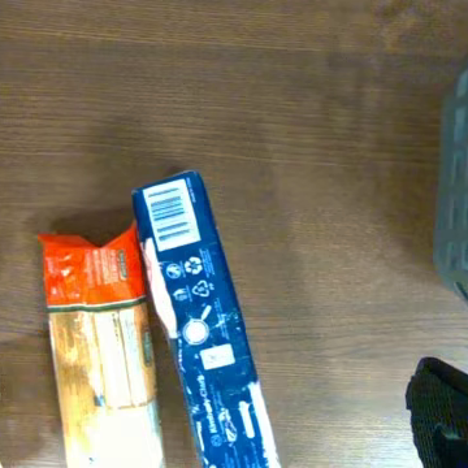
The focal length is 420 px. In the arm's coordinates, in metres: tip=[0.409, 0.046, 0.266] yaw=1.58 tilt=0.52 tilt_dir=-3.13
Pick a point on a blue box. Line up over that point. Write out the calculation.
Blue box: pixel (191, 285)
Going straight down, the gripper lands at: (202, 301)
Offset right in the picture ≈ -0.008 m
Offset up in the picture ≈ 0.011 m
Picture right, in the arm's axes = (cos(yaw), sin(yaw)) = (cos(1.58), sin(1.58)) = (-0.009, 1.000)
Picture up, in the arm's axes = (-sin(yaw), cos(yaw)) = (-1.000, -0.009)
Move = offset right × picture right + offset up × picture up = -0.008 × (-0.009, 1.000) + 0.011 × (-1.000, -0.009) = (-0.011, -0.008) m
Target = tip + move = (0.409, 0.046) + (-0.011, -0.008) = (0.398, 0.038) m
Length of the move = √((-0.011)² + (-0.008)²) = 0.014 m
Already lined up (within 0.02 m)? 0.014 < 0.02, so yes
